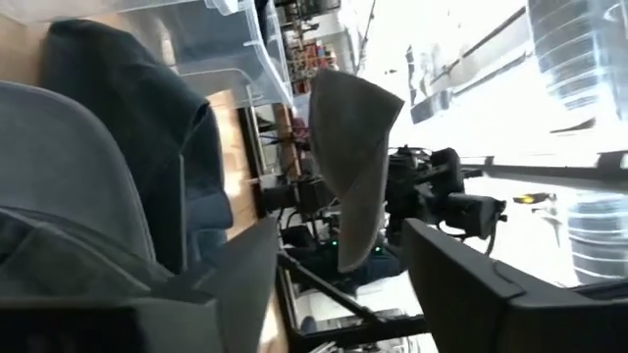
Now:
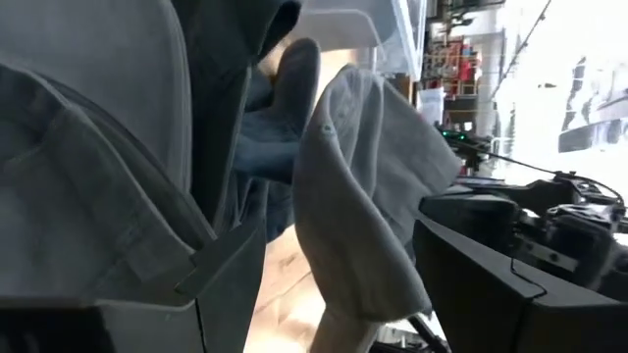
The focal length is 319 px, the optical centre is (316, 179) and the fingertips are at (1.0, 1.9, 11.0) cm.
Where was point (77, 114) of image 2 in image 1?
[47, 229]
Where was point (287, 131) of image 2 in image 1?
[207, 185]
